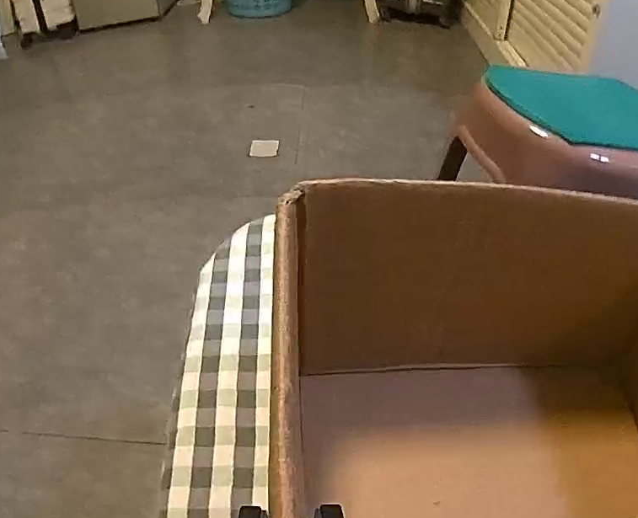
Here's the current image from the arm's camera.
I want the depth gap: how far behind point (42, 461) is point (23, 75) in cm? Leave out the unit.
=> 120.9
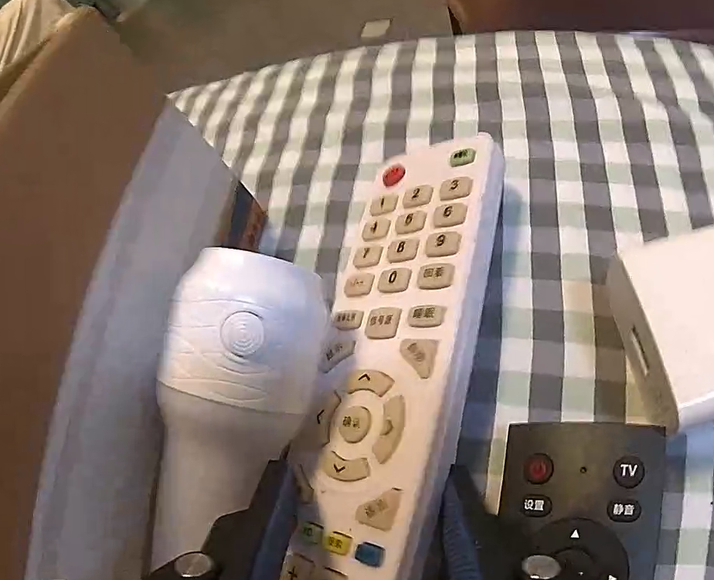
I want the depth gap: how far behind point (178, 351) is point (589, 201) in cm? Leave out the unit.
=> 3.2
